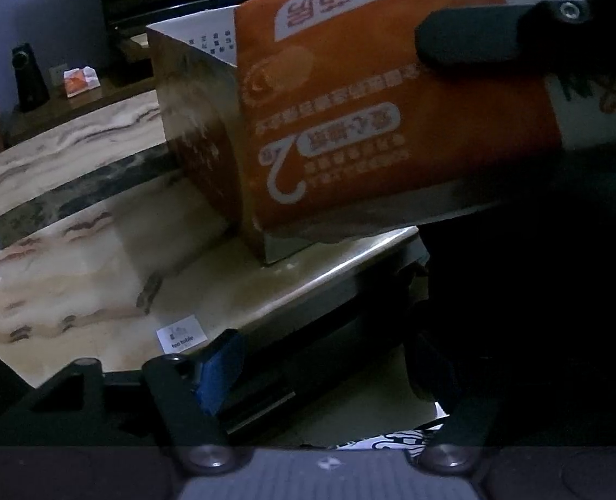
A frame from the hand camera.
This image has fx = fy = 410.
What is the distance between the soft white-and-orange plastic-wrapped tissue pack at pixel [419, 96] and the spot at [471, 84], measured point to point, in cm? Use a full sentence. The direct distance between the soft white-and-orange plastic-wrapped tissue pack at pixel [419, 96] and the spot at [471, 84] works out to 1.4 cm.
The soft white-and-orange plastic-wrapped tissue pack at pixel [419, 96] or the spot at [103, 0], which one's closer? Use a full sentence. Checking the spot at [103, 0] against the soft white-and-orange plastic-wrapped tissue pack at pixel [419, 96], the one with less depth is the soft white-and-orange plastic-wrapped tissue pack at pixel [419, 96].
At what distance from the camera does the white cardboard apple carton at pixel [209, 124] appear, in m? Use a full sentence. From the lens, the white cardboard apple carton at pixel [209, 124] is about 0.385 m away.
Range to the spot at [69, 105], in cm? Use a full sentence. Along the camera's viewing axis, the spot at [69, 105] is 117.9 cm out.
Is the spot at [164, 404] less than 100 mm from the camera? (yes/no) yes
